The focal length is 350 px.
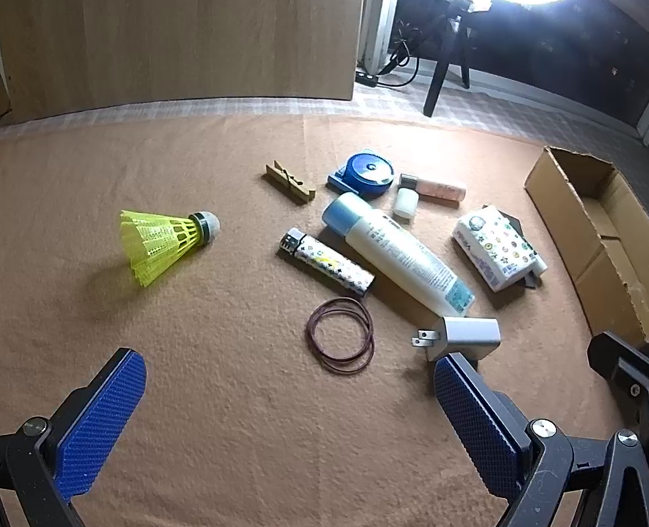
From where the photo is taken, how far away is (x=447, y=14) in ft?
1.355

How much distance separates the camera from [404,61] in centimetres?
56.4

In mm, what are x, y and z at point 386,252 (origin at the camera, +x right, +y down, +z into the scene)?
(51, -9, 281)

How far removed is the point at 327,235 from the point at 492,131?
35.9 centimetres

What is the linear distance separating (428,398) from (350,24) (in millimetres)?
450

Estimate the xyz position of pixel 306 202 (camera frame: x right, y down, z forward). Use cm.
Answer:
(-1.7, -6.0, 33.8)

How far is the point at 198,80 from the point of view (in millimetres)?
422

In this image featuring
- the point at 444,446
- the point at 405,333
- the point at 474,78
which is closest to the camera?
the point at 444,446

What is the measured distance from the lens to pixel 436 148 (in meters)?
0.422

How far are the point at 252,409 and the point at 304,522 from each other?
0.288 feet

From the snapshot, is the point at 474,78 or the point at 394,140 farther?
the point at 474,78

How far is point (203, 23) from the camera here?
1.199 feet

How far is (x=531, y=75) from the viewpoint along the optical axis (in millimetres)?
607

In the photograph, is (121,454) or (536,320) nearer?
(121,454)

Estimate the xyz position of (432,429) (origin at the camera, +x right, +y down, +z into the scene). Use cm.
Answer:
(8.0, 12.1, 22.7)

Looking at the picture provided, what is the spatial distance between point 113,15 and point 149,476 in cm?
53.4

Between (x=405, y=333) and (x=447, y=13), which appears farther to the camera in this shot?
(x=447, y=13)

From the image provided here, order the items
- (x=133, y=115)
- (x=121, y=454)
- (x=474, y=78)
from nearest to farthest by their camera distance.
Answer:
(x=121, y=454), (x=133, y=115), (x=474, y=78)

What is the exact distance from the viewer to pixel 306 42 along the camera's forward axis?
40.8 centimetres

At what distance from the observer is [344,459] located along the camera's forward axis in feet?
0.688

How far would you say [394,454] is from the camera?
21.4 centimetres

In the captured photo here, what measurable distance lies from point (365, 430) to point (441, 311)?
0.357 ft

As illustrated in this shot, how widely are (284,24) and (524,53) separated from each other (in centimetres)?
54.0
